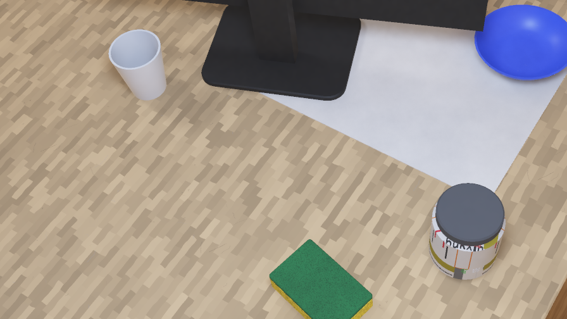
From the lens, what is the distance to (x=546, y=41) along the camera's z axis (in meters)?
1.13

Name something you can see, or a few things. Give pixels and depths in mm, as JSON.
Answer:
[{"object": "bowl", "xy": [523, 42], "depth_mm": 1133}, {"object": "cup", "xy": [137, 55], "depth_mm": 1148}, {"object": "sponge", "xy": [319, 285], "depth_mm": 928}, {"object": "monitor", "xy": [314, 42], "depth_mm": 1167}]

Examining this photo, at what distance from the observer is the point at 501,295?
3.051 feet

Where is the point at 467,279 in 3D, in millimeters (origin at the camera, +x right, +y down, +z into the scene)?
(223, 146, 939)

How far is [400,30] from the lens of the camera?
117.4 centimetres

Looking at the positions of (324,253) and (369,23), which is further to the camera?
(369,23)

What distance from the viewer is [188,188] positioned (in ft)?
3.48

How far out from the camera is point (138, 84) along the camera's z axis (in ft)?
3.65

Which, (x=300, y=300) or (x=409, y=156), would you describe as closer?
(x=300, y=300)

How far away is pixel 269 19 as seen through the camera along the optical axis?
1079 millimetres

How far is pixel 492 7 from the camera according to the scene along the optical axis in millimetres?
1183

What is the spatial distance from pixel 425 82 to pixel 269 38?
233mm

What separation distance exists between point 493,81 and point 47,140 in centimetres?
65.1

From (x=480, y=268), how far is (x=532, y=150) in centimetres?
21.0

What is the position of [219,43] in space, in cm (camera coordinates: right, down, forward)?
(-9.7, -17.8, 118.5)

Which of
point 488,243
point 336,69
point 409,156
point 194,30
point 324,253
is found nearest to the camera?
point 488,243

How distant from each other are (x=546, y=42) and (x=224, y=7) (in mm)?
496

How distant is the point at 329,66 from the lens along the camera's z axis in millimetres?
1138
